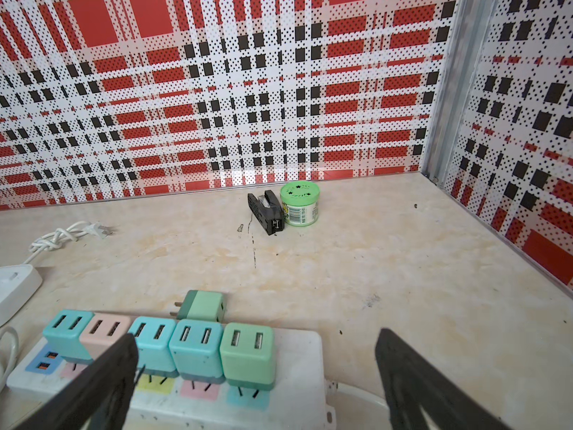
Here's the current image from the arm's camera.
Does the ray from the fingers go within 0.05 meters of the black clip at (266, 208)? no
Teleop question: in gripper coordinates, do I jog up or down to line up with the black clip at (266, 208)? down
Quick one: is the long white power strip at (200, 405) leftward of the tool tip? yes
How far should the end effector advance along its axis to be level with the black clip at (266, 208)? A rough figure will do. about 32 centimeters
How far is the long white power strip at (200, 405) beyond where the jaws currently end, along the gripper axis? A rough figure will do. about 5 centimeters
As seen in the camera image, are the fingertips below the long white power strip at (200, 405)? no
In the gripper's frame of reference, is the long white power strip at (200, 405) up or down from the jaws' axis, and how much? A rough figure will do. 13 centimeters down
